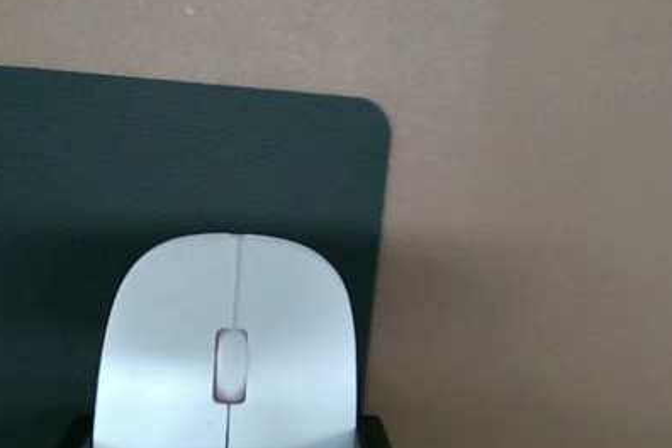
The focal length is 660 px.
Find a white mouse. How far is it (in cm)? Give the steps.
Position in the image: (224, 431)
Edges: (96, 415), (355, 422)
Apparent size = √((355 - 96)² + (422 - 415)²) = 259 px
Physical size ≈ 5.8 cm
Depth = focal length × physical size / apparent size = 660 × 5.8 / 259 = 14.8 cm
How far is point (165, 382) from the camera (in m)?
0.145
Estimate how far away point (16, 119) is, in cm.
19.5
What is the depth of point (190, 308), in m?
0.147
